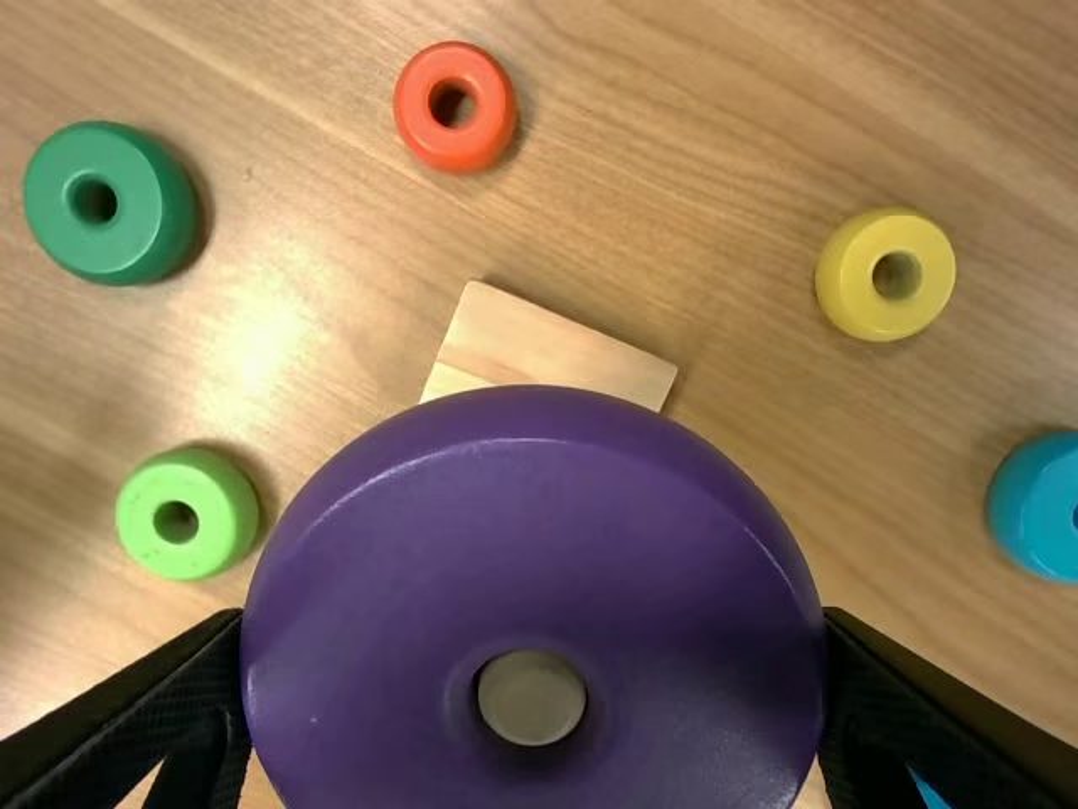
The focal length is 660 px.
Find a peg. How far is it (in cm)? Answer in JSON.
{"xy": [534, 698], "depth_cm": 7.8}
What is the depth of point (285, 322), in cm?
25.9
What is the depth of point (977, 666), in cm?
28.4
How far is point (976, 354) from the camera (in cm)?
26.0
